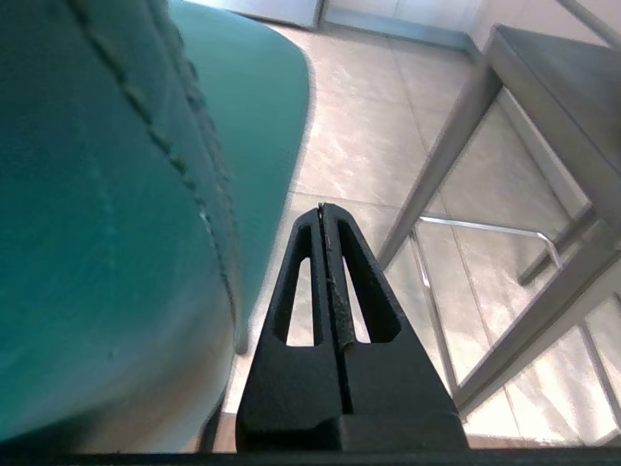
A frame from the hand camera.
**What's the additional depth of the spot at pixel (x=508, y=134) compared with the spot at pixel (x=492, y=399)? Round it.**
0.8 metres

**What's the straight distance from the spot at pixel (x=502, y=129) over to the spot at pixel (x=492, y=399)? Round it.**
1.2 metres

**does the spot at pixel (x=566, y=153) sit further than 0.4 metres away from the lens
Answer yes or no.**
yes

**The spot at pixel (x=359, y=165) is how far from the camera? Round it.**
1.3 metres

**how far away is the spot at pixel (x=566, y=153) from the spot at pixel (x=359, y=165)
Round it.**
0.9 metres

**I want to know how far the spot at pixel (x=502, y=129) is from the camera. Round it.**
1.7 metres

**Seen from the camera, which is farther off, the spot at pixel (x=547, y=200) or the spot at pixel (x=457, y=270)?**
the spot at pixel (x=547, y=200)

